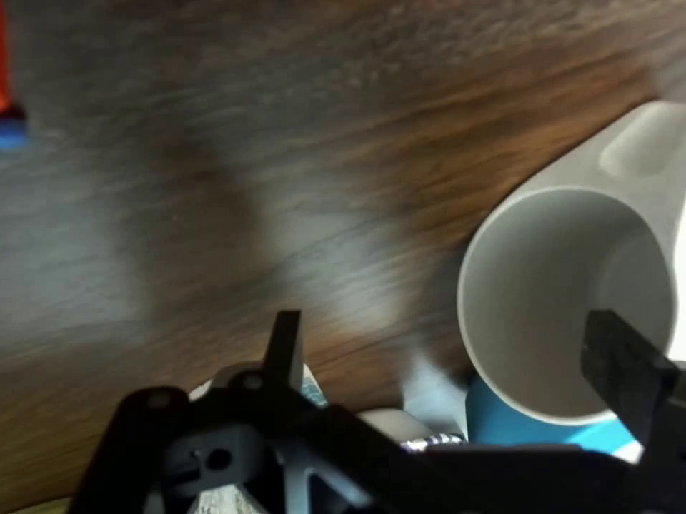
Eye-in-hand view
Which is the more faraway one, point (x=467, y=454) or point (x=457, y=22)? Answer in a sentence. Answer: Point (x=457, y=22) sits farther back.
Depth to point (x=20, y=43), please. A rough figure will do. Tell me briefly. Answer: Maybe 92 millimeters.
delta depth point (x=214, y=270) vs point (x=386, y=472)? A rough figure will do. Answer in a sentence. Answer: That's about 77 millimeters.
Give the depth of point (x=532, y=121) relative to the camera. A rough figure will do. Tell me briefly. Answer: 162 millimeters.
